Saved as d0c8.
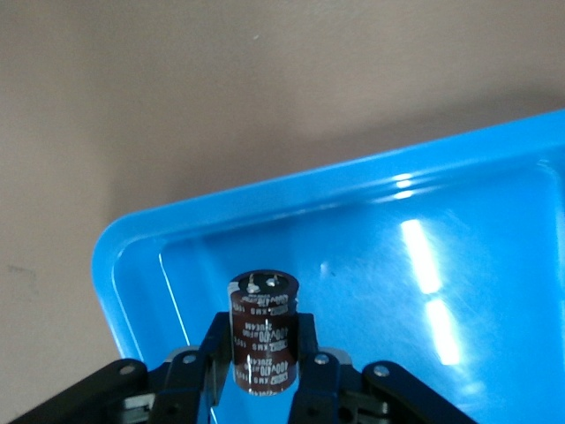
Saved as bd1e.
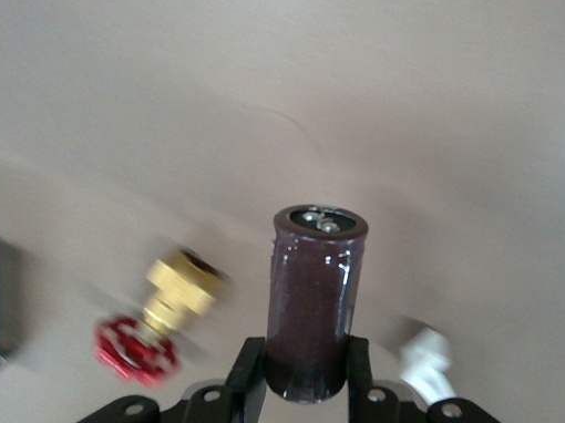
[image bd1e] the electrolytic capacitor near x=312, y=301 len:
3 inches
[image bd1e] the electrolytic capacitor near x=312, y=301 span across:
1 inch
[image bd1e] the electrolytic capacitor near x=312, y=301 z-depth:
5 inches
